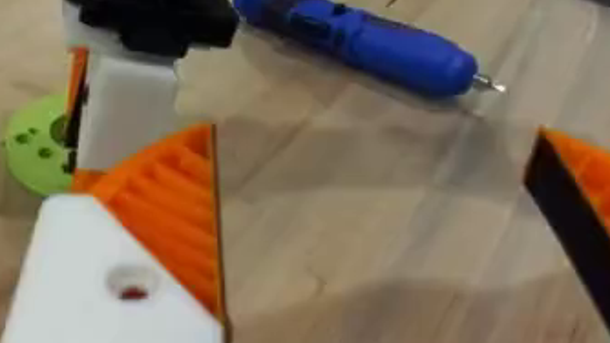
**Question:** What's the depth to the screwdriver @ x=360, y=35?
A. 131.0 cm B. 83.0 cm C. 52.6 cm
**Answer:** C

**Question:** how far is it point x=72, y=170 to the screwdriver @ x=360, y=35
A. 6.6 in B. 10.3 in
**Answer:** B

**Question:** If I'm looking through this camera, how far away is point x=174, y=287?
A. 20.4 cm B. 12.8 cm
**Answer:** B

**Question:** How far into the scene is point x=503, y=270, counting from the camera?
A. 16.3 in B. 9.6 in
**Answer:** A

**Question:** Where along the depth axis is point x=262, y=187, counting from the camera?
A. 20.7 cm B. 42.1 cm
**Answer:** B

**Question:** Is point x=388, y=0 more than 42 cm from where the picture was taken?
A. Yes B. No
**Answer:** A

